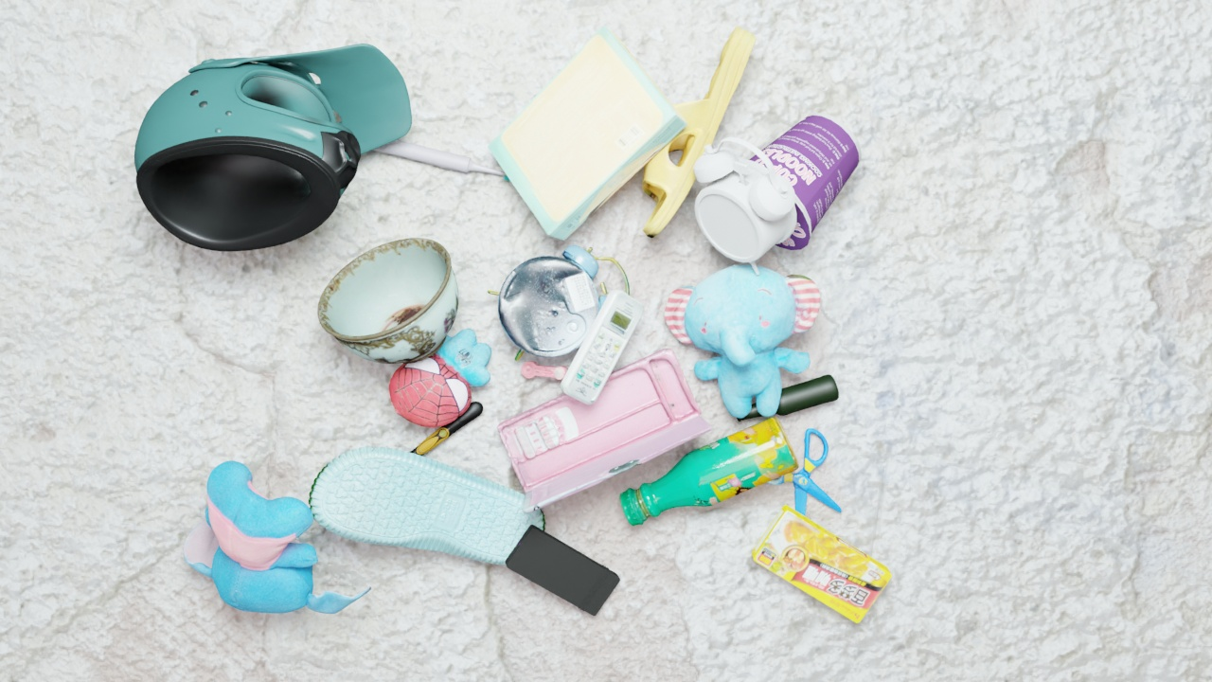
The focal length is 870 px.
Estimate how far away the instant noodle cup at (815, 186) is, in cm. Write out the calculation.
Edges: (848, 134), (778, 246)
Actual size ≈ 15.2 cm
Apparent size = √((848 - 778)² + (246 - 134)²) = 132 px
Distance from the camera = focal length · actual size / apparent size = 870 · 15.2 / 132 = 100.2 cm
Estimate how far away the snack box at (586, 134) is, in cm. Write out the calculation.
Edges: (519, 195), (646, 75)
Actual size ≈ 19.5 cm
Apparent size = √((646 - 519)² + (195 - 75)²) = 175 px
Distance from the camera = focal length · actual size / apparent size = 870 · 19.5 / 175 = 96.9 cm
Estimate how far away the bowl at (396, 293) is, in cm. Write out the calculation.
Edges: (318, 301), (458, 300)
Actual size ≈ 16.0 cm
Apparent size = √((458 - 318)² + (301 - 300)²) = 140 px
Distance from the camera = focal length · actual size / apparent size = 870 · 16.0 / 140 = 99.4 cm
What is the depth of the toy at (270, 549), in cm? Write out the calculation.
Edges: (209, 474), (341, 610)
Actual size ≈ 21.4 cm
Apparent size = √((341 - 209)² + (610 - 474)²) = 190 px
Distance from the camera = focal length · actual size / apparent size = 870 · 21.4 / 190 = 98.0 cm
